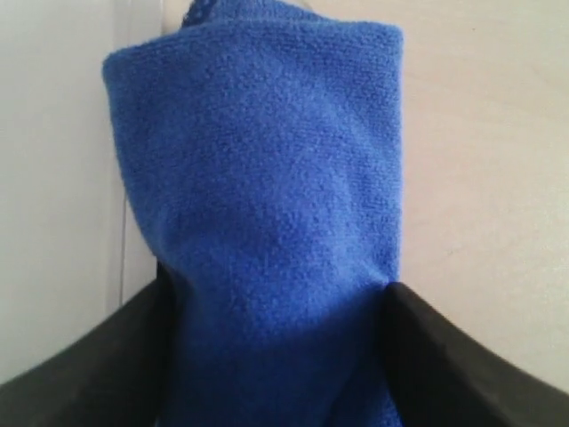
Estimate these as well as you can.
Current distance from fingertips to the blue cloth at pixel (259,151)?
4.5 centimeters.

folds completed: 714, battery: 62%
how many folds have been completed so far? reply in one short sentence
714 folds have been completed so far.

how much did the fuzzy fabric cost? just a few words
can't tell from a photo

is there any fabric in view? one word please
yes

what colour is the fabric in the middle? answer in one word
blue

